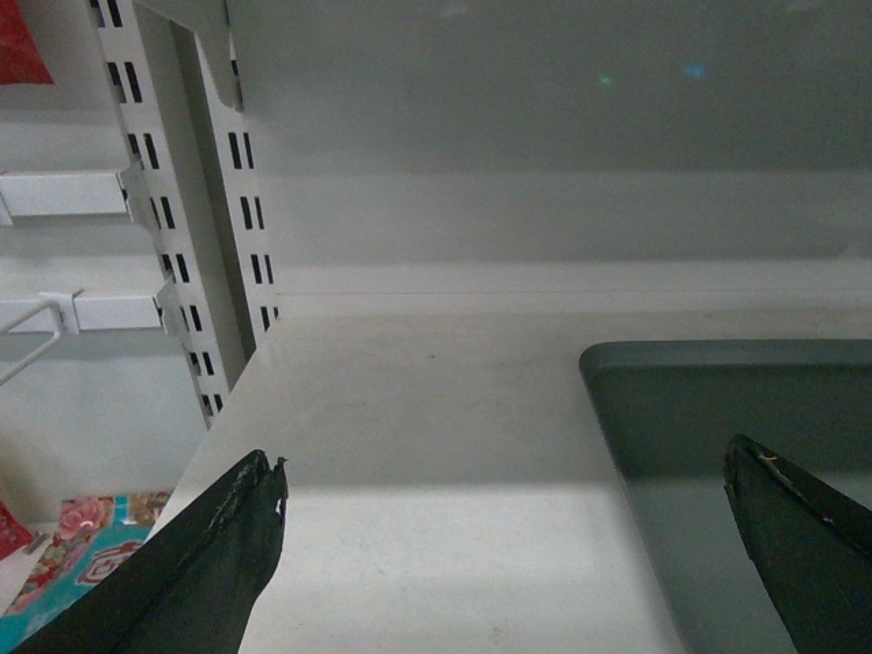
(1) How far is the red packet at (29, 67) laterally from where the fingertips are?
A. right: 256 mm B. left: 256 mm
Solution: B. left: 256 mm
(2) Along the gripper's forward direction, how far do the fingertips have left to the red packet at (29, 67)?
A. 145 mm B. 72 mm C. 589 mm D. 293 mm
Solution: D. 293 mm
